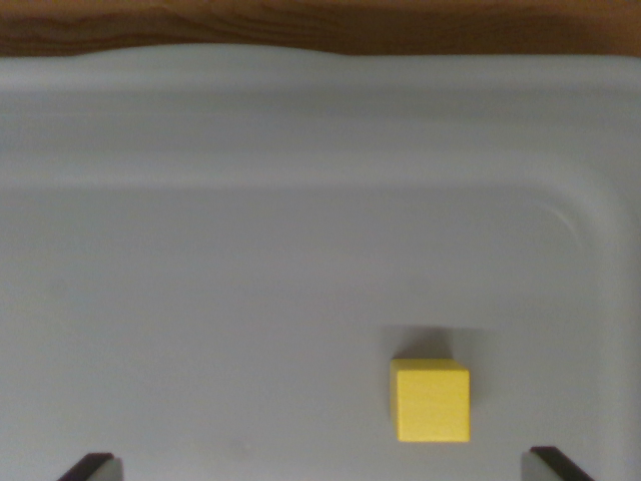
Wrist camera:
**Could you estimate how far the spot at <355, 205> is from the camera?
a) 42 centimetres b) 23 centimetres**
a

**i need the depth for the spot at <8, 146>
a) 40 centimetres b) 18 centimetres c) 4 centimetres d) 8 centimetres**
a

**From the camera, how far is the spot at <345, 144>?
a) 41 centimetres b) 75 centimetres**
a

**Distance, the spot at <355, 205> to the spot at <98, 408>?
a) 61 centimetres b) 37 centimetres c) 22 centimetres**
c

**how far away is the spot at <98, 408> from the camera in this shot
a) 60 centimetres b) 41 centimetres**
b

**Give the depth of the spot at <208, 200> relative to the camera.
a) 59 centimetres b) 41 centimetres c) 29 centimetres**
b

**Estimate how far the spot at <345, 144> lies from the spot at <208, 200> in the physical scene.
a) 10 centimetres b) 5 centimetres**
a

